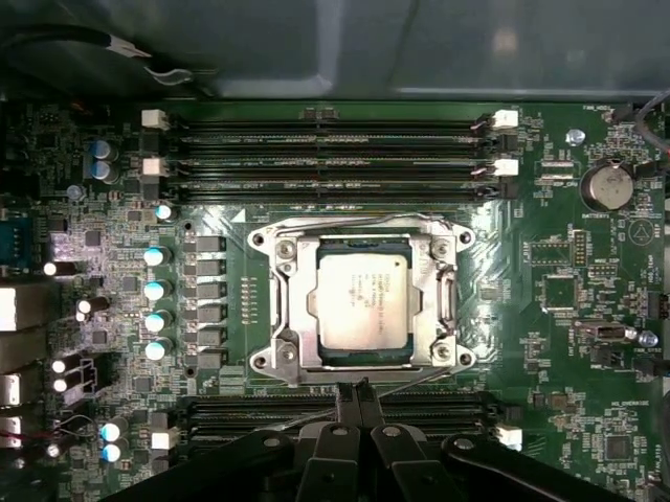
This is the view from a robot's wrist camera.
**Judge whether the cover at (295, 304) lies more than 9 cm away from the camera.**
yep

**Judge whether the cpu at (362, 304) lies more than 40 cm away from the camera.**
nope

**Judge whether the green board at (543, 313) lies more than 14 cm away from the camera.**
yep

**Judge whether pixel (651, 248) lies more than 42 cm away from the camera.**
nope

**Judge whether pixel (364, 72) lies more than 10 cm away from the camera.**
yep

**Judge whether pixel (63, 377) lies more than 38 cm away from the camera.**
nope

